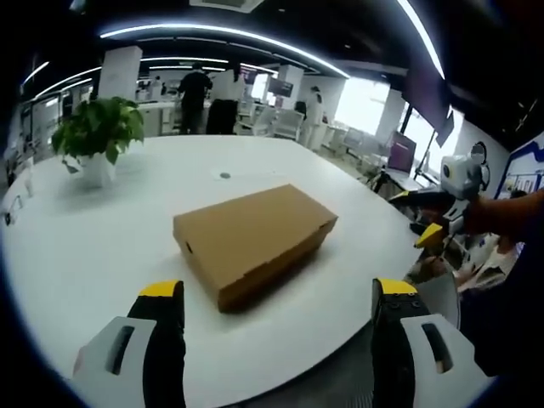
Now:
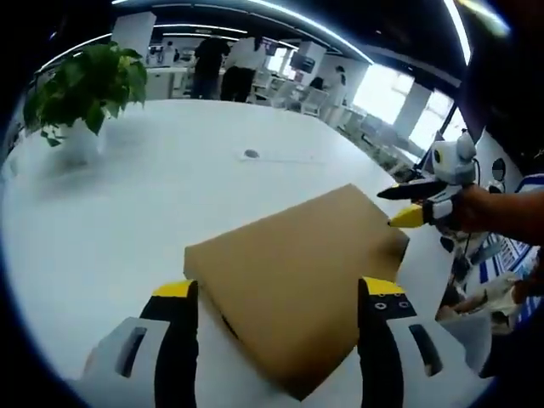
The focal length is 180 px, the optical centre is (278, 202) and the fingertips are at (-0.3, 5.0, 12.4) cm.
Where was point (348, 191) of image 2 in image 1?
[289, 189]
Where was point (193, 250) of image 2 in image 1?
[179, 218]
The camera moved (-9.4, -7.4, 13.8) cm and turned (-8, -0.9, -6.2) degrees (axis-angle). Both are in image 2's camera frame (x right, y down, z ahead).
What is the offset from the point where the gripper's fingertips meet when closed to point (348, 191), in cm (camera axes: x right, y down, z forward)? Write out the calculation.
Match in image 1: (289, 189)
Lens distortion: too large to triangulate
Estimated depth ~ 29.3 cm
Right of the camera ~ 12.1 cm
Down from the camera ~ -1.9 cm
From the fingertips = (right, down, depth) - fingertips = (12.1, -1.9, 29.3) - (-0.3, 5.0, 12.4) = (12.4, -6.9, 16.9) cm
Between the fingers? no
